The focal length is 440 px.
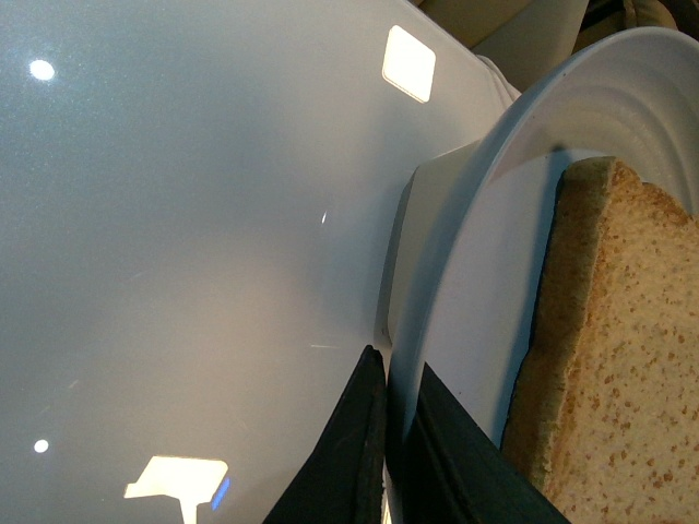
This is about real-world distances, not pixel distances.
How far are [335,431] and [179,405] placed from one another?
0.342 meters

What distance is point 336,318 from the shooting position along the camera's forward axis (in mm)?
466

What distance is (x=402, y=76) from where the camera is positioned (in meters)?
0.567

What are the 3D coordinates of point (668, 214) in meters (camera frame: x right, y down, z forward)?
(0.111, -0.018, 0.150)

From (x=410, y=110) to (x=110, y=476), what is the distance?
50.7 cm

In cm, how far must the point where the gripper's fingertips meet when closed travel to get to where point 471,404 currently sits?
3.5

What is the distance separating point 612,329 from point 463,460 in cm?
8.7

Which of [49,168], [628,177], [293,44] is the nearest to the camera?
[628,177]

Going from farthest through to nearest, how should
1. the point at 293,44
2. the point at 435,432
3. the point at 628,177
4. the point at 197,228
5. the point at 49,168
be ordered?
1. the point at 293,44
2. the point at 197,228
3. the point at 49,168
4. the point at 628,177
5. the point at 435,432

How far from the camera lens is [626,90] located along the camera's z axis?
139 mm

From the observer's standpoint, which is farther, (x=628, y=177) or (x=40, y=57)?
(x=40, y=57)

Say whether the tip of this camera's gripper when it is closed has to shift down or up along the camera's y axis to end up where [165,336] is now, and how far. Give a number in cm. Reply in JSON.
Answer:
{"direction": "down", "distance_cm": 3.7}

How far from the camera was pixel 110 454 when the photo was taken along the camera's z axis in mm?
337

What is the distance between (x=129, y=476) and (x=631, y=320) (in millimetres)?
366

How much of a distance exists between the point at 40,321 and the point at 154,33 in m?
0.269

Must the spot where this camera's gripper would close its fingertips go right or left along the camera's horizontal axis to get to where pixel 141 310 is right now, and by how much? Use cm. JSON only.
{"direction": "left", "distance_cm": 18.2}

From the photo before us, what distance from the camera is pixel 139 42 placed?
1.264ft

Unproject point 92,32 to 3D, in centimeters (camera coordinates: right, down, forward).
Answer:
(-21.6, -19.9, 36.4)

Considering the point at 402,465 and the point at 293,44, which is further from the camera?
the point at 293,44

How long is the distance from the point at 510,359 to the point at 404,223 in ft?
1.229

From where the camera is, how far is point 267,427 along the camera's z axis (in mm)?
410

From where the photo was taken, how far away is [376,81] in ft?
1.769

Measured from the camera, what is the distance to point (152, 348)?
0.363 meters

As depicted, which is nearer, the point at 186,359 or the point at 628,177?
the point at 628,177

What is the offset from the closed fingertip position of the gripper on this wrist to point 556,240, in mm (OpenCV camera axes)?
(57, -30, 36)

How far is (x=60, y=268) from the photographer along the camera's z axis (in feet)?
1.089

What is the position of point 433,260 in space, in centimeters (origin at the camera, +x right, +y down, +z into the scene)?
(1.6, -0.1, 8.3)
